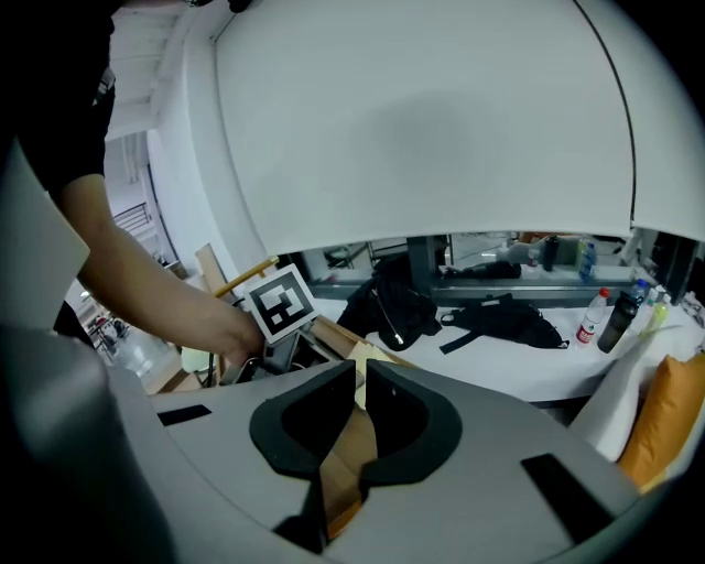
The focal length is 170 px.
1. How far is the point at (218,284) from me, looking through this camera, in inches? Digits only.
43.9
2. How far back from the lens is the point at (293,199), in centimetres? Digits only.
66.5
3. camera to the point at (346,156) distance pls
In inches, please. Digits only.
19.1
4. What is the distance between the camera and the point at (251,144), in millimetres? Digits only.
599
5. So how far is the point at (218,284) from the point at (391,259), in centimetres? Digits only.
135.1
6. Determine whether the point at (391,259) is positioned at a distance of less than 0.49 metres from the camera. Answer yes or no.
No
